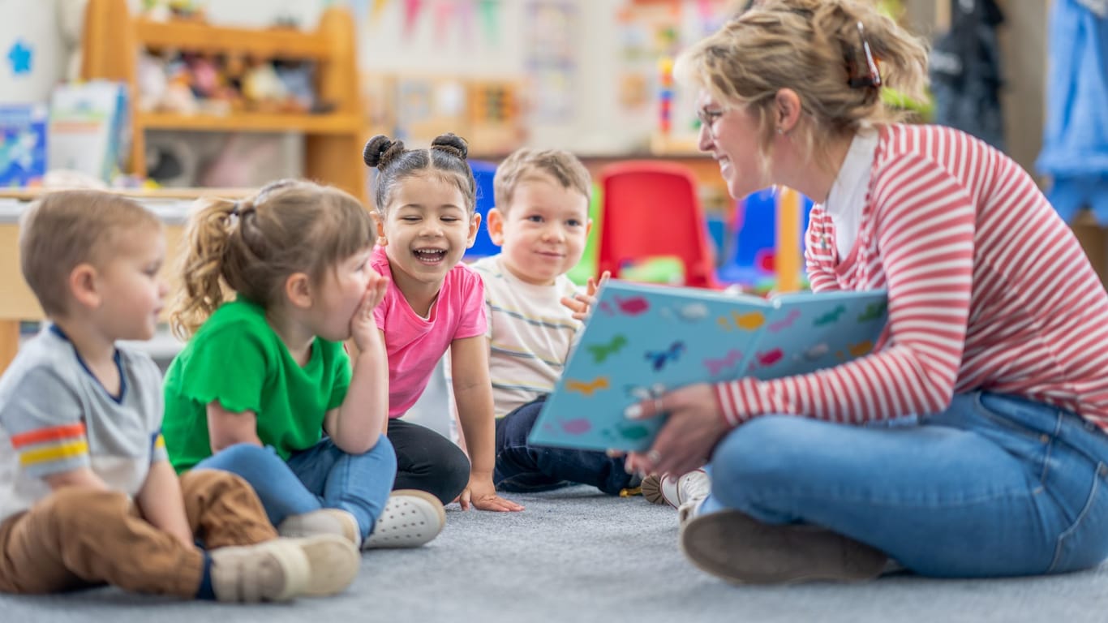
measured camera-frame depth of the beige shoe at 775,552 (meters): 2.2
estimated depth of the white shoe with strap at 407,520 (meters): 2.4
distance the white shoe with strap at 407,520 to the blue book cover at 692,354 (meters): 0.5
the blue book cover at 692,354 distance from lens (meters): 2.2
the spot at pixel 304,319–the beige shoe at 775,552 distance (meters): 0.6
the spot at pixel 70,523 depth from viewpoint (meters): 2.0
